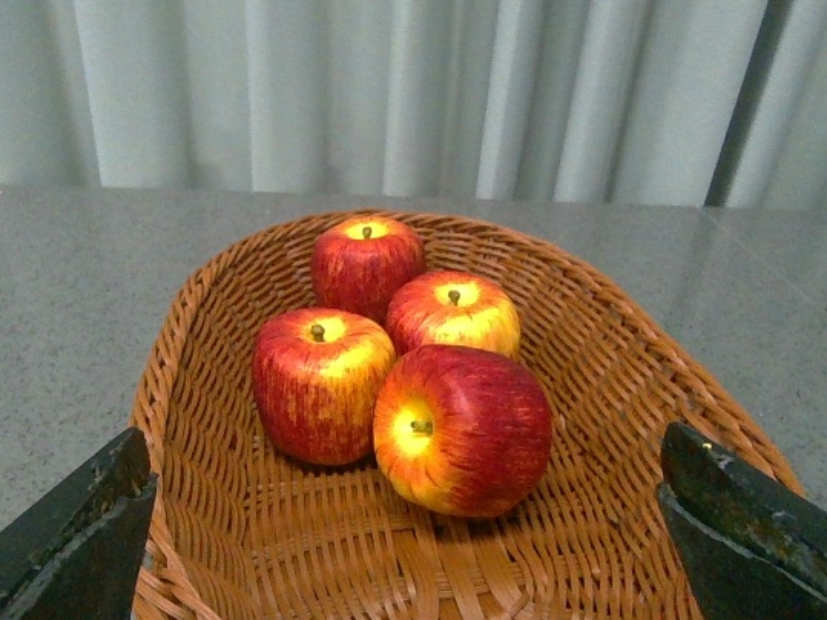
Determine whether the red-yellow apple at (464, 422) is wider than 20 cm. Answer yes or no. no
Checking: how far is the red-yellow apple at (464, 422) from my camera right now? 22.2 cm
